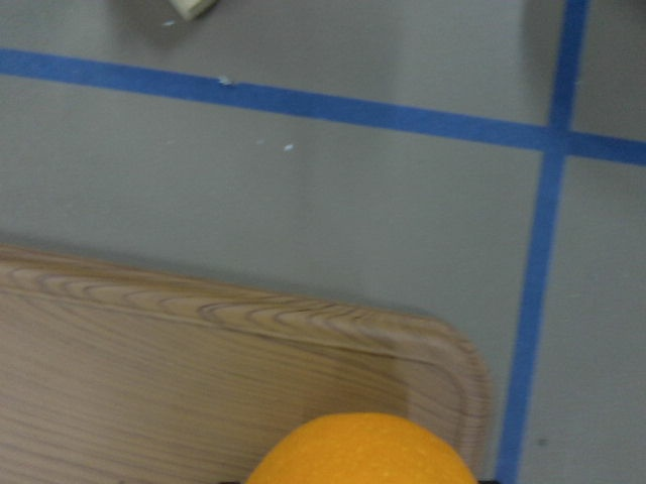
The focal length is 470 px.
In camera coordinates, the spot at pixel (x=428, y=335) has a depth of 7.5 inches.
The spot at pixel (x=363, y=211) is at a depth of 7.8 inches.
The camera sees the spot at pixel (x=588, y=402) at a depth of 8.1 inches.
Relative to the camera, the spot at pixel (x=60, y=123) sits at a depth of 7.6 inches.
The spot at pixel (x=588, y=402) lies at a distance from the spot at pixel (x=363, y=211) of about 5.1 inches.
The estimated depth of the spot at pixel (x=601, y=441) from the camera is 8.1 inches.
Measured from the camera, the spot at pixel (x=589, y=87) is 7.9 inches away.
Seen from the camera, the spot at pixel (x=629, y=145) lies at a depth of 8.0 inches.
